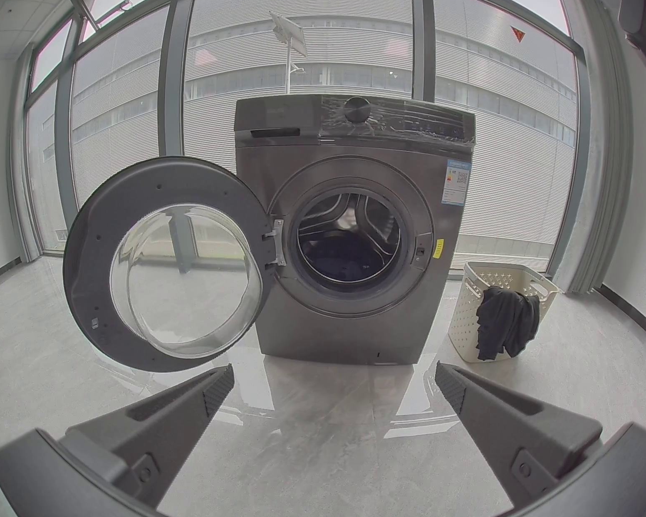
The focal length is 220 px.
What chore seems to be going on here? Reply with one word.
Laundry
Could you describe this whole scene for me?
A dark grey front-loading machine stands on a shiny pale floor in front of tall windows, with a pale perforated basket beside it and a dark cloth draped over the rim. Two dark gripper fingers reach in from the bottom of the view. Outside the windows is a building with a ribbed, light-coloured facade.
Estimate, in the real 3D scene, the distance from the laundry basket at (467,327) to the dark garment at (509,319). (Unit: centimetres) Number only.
19.5
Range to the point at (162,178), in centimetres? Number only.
30.1
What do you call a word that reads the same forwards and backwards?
A palindrome
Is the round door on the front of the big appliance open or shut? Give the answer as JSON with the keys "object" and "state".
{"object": "round door", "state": "open"}
